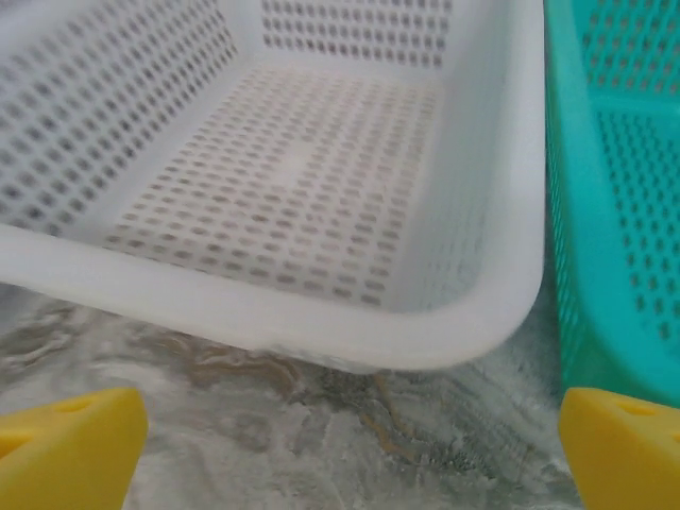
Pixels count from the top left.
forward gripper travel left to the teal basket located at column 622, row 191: 19.6 centimeters
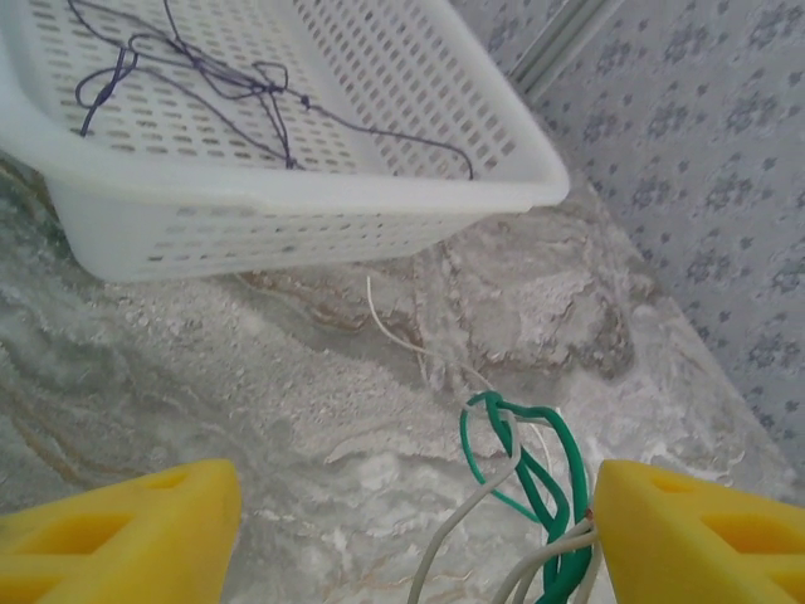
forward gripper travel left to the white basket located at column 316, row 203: 8.2 centimeters
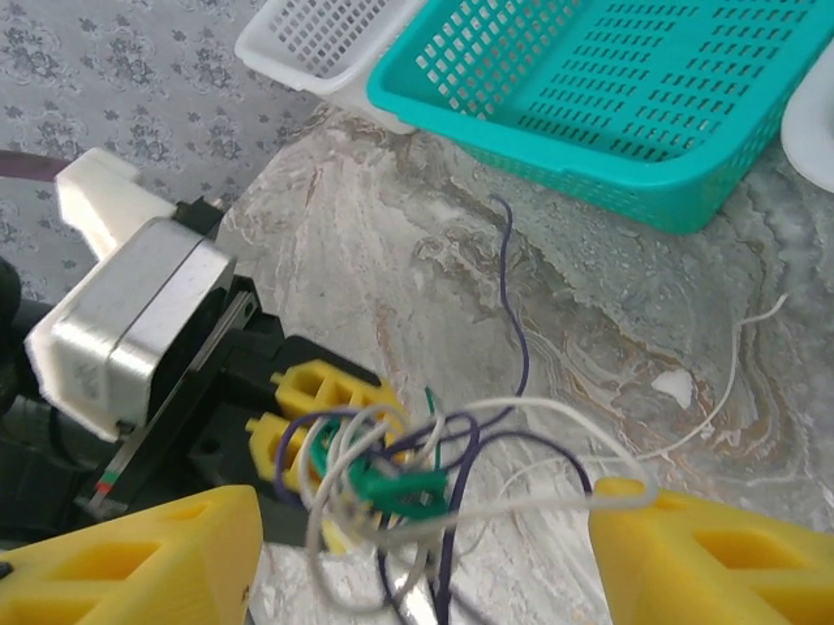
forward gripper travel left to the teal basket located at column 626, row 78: 34.3 centimeters
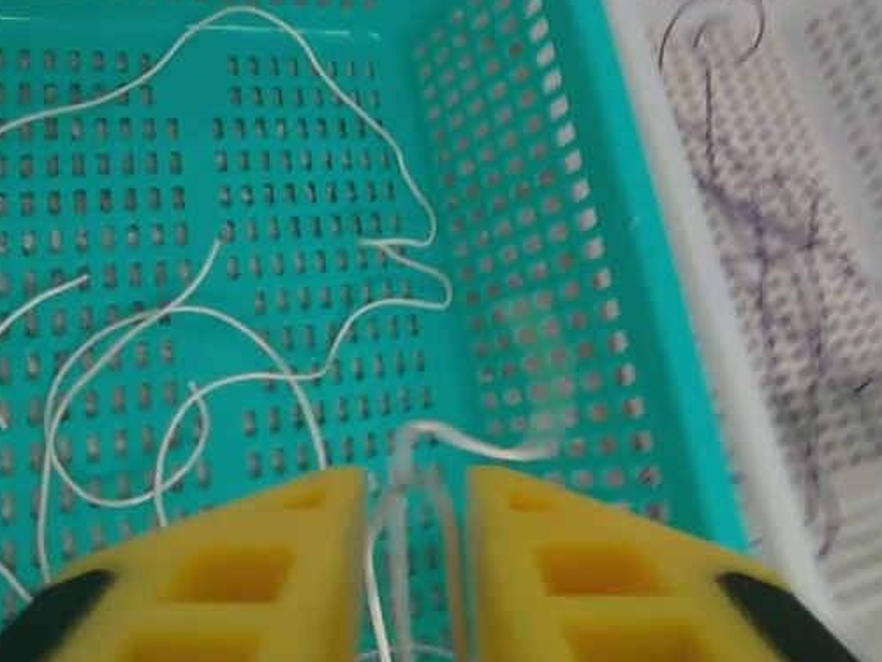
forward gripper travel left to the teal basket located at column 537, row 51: 19.3 centimeters
